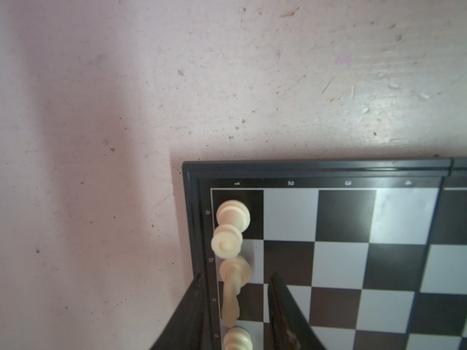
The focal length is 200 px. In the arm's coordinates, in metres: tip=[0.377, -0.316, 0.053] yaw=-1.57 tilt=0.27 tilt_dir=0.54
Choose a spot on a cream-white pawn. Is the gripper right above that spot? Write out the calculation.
Cream-white pawn: at (232, 214)
Where the gripper would land: (233, 289)
Gap right in the image ~ -0.002 m
Gap up in the image ~ 0.032 m
Image right, in the arm's axes = (cos(yaw), sin(yaw)) = (cos(-1.57), sin(-1.57)) = (0.001, -1.000)
Image up, in the arm's axes = (-sin(yaw), cos(yaw)) = (1.000, 0.001)
Move = gap right * image right + gap up * image up = -0.002 * (0.001, -1.000) + 0.032 * (1.000, 0.001) = (0.032, 0.002) m
Goal = tip + move = (0.377, -0.316) + (0.032, 0.002) = (0.409, -0.314) m
Length of the move = sqrt(0.032**2 + 0.002**2) = 0.032 m
Lined up (within 0.02 m)? 0.032 >= 0.02, so no
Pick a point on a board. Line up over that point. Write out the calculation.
Board: at (390, 247)
Where the gripper would land: (233, 289)
Gap right in the image ~ 0.079 m
Gap up in the image ~ 0.013 m
Image right, in the arm's axes = (cos(yaw), sin(yaw)) = (cos(-1.57), sin(-1.57)) = (0.001, -1.000)
Image up, in the arm's axes = (-sin(yaw), cos(yaw)) = (1.000, 0.001)
Move = gap right * image right + gap up * image up = 0.079 * (0.001, -1.000) + 0.013 * (1.000, 0.001) = (0.013, -0.079) m
Goal = tip + move = (0.377, -0.316) + (0.013, -0.079) = (0.390, -0.395) m
Length of the move = sqrt(0.013**2 + (-0.079)**2) = 0.080 m
Already lined up (within 0.02 m)? 0.080 >= 0.02, so no
